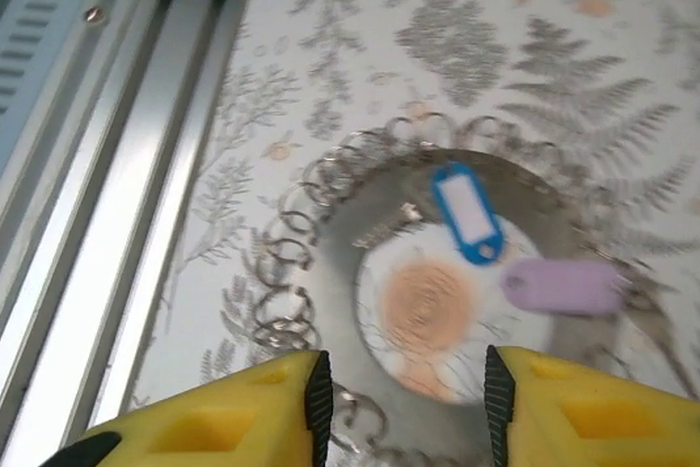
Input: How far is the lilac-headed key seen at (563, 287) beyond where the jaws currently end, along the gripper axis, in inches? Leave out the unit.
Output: 4.4
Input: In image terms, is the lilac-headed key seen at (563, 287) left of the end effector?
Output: no
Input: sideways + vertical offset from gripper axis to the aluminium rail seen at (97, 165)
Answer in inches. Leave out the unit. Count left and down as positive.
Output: [5.8, 1.0]
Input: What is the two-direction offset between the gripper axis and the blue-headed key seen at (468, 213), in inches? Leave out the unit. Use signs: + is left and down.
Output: [-1.2, 1.7]
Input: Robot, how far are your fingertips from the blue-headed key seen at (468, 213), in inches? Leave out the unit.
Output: 5.7
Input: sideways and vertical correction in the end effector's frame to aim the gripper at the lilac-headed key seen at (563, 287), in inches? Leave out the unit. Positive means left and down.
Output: [-2.8, 2.6]
